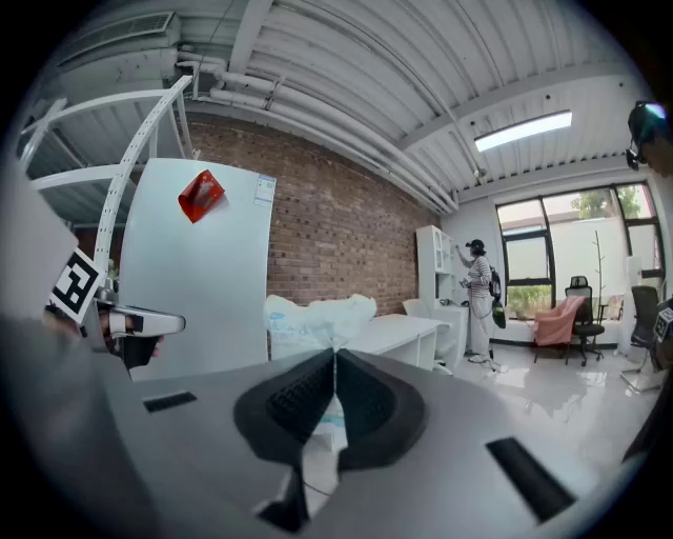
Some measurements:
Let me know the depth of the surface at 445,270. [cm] Approx. 220.5 centimeters.
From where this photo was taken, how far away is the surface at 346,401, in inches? Approx. 3.6 inches.
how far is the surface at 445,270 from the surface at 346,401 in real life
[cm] Approx. 267.5 centimeters.
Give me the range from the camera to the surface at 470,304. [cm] Approx. 181.5 centimeters.
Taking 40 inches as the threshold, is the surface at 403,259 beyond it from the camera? Yes.
